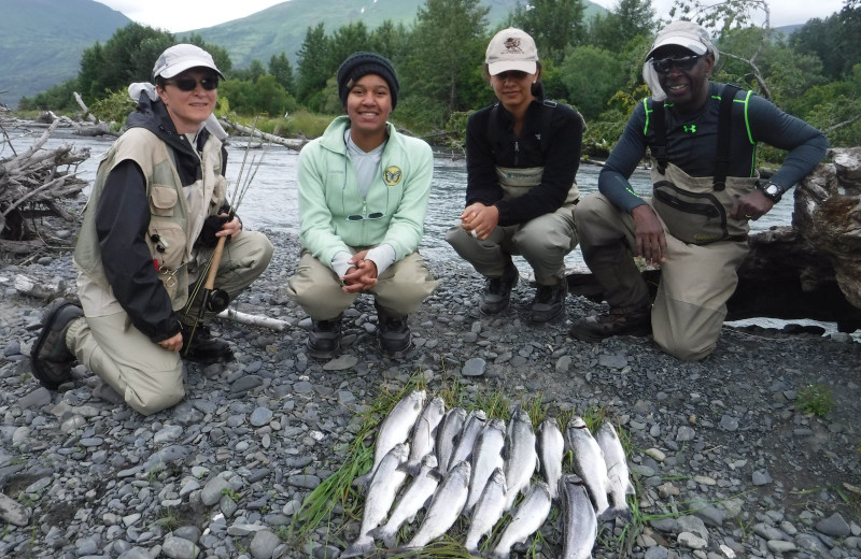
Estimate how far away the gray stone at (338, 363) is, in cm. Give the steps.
Endpoints: (322, 367), (357, 360)
Real span ≈ 28.2 cm
Span in the image = √((357 − 322)² + (367 − 360)²) = 36 px
Focal length ≈ 560 px
Depth = focal length × real span ÷ span in the image = 560 × 28.2 ÷ 36 = 438.7 cm
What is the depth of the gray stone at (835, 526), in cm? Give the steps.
Endpoints: (815, 526), (849, 526)
Real span ≈ 18.4 cm
Span in the image = 849 − 815 = 34 px
Depth = focal length × real span ÷ span in the image = 560 × 18.4 ÷ 34 = 303.1 cm
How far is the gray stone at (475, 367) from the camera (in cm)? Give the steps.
Endpoints: (462, 368), (486, 368)
Real span ≈ 19.3 cm
Span in the image = 486 − 462 = 24 px
Depth = focal length × real span ÷ span in the image = 560 × 19.3 ÷ 24 = 450.3 cm
